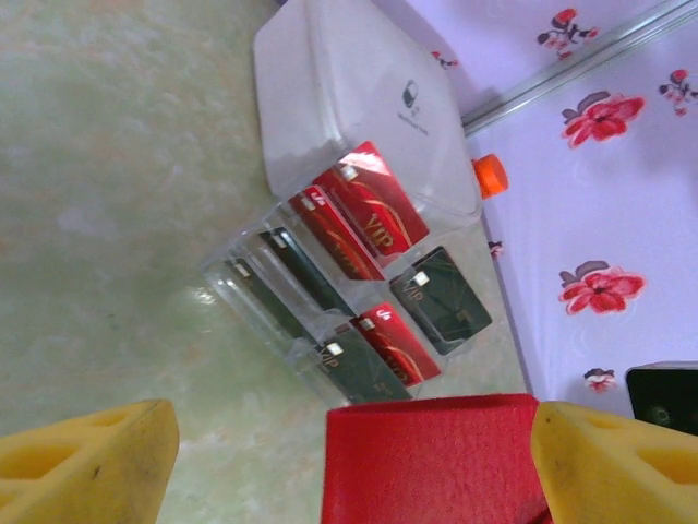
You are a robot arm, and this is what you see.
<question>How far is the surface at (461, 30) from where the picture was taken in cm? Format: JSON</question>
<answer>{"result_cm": 61.5}</answer>
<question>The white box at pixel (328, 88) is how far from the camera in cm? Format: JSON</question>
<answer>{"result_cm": 34.4}</answer>
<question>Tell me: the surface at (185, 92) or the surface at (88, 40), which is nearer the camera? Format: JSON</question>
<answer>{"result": "surface at (88, 40)"}</answer>
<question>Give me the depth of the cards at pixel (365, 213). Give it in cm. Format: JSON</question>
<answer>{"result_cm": 33.3}</answer>
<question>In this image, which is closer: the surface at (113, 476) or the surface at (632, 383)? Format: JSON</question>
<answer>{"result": "surface at (113, 476)"}</answer>
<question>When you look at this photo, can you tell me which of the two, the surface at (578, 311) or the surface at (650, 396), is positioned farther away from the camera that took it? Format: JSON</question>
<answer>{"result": "surface at (578, 311)"}</answer>
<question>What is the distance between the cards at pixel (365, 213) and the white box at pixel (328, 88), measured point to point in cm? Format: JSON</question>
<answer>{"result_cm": 10.7}</answer>
